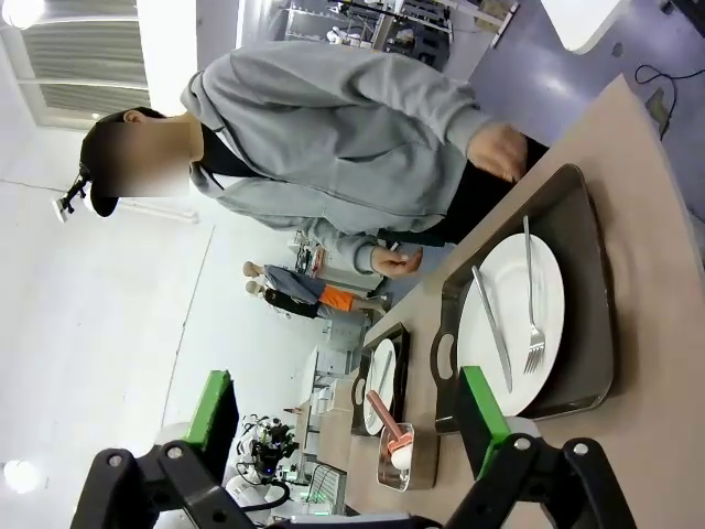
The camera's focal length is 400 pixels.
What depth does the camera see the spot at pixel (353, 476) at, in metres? 1.109 m
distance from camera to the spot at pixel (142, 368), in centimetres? 496.6 cm
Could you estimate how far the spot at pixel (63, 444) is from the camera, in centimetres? 427.9 cm
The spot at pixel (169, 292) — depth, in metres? 5.356 m
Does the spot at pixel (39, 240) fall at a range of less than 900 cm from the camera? Yes
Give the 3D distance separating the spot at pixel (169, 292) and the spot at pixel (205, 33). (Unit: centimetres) 357.8 cm
